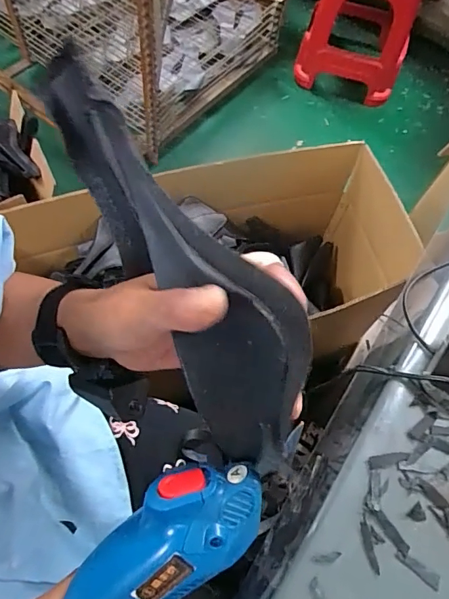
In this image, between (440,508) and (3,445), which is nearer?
(440,508)

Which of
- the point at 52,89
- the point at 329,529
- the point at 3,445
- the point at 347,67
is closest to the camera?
the point at 52,89

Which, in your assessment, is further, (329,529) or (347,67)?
(347,67)

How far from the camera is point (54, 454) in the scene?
437mm

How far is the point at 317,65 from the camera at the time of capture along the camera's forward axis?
1736 mm

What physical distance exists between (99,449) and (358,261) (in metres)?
0.88

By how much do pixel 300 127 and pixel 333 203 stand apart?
2.415 ft

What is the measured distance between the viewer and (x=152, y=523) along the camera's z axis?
213 mm

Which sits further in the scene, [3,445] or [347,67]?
[347,67]

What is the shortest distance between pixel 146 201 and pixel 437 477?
0.35 meters

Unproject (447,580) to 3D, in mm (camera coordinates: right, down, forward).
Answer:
(178, 224, 359)

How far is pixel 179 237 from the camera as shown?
0.22 metres

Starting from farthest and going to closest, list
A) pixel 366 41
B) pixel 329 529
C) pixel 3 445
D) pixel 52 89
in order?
1. pixel 366 41
2. pixel 3 445
3. pixel 329 529
4. pixel 52 89

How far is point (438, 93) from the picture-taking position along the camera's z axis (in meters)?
1.85

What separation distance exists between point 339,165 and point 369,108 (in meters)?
0.95

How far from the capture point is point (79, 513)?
0.44 metres

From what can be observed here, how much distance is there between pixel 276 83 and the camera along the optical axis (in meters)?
1.85

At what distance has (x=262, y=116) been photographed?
5.705ft

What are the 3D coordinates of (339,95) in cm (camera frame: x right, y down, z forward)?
(46.7, -82.8, 180.7)

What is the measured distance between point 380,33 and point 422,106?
430 mm

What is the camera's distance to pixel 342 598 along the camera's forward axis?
0.34 metres

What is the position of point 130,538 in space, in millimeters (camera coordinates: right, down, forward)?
(-46, 117, 219)

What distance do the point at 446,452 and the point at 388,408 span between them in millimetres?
60
